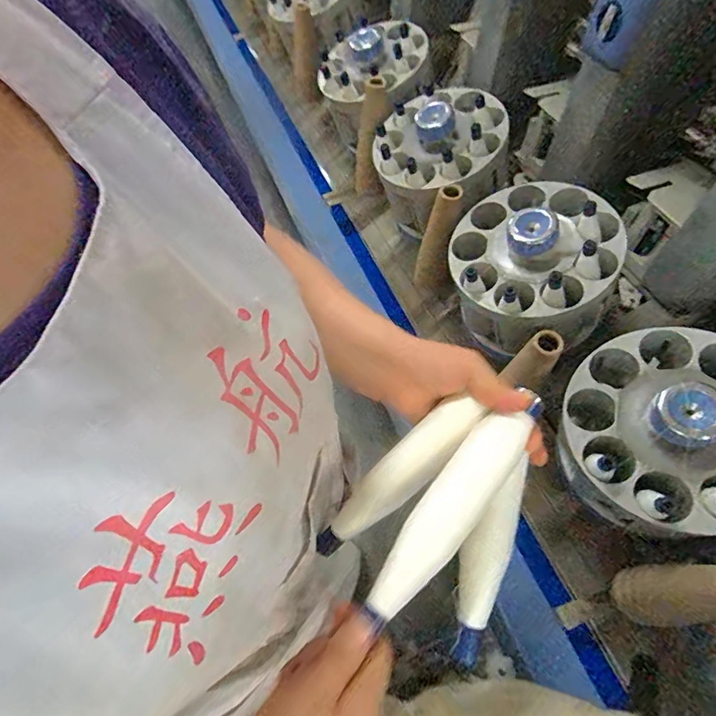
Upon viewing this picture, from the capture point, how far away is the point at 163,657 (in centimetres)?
17.6

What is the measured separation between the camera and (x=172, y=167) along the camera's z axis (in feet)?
0.65

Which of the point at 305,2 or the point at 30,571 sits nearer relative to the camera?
the point at 30,571

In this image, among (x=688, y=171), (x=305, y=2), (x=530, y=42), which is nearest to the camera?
(x=688, y=171)

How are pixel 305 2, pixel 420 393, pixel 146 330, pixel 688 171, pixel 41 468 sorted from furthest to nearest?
pixel 305 2, pixel 688 171, pixel 420 393, pixel 146 330, pixel 41 468

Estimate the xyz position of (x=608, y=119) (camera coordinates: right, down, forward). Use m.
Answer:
(0.463, -0.441, 0.842)

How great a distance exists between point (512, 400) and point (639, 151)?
0.75m

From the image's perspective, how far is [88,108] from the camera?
0.561 ft

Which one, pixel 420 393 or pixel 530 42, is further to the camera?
pixel 530 42

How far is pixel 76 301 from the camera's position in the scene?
0.489ft

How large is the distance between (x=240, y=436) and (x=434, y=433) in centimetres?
18.6

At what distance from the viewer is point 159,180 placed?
0.632ft

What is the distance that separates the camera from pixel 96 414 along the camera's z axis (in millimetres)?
152

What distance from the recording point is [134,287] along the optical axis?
16.6 cm

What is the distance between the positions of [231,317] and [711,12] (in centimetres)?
85.2

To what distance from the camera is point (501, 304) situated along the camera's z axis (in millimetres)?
698

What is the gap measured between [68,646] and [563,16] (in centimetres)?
109.6

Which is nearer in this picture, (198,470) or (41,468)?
(41,468)

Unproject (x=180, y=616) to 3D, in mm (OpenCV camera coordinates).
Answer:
(-73, 106, 180)

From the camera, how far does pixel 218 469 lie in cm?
19.4

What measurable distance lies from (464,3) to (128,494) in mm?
1274

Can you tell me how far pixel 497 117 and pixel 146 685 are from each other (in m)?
0.94

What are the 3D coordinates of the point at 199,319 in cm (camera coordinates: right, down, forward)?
(-6.8, -1.7, 18.9)
